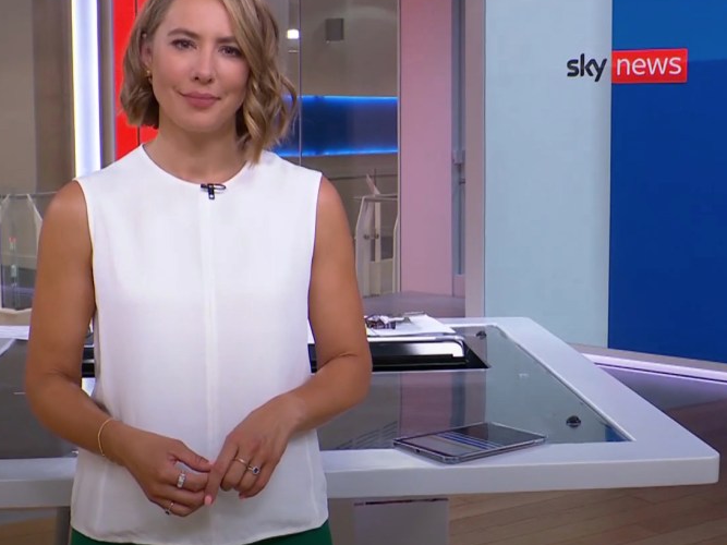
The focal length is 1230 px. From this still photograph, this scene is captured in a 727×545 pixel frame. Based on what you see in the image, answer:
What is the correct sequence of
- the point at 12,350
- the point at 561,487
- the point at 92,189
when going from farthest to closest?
the point at 12,350 > the point at 561,487 > the point at 92,189

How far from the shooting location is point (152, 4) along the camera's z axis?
132 cm

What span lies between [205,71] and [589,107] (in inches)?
196

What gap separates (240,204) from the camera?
4.39ft

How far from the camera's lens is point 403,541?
2677mm

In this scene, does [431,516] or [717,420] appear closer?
[431,516]

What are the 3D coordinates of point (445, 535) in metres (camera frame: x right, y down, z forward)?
(0.18, 0.58, 2.69)

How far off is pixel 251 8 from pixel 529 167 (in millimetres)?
5023

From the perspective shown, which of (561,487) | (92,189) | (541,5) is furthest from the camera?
(541,5)

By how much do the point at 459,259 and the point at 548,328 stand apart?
298 cm

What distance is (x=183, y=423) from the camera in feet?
4.33

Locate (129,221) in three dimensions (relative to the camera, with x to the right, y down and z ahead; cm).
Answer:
(-25, -5, 131)

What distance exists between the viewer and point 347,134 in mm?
9979

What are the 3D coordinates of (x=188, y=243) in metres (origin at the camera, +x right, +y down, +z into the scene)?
(-0.19, -0.03, 1.32)

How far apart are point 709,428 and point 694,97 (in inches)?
63.7

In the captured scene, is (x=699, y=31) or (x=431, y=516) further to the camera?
(x=699, y=31)

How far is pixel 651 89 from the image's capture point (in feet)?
19.2

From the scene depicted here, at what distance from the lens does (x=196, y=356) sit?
131 cm

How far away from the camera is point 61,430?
1.32 meters

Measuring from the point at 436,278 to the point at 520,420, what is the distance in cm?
740

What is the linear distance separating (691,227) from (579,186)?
2.06 feet

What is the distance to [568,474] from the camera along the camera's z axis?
63.0 inches
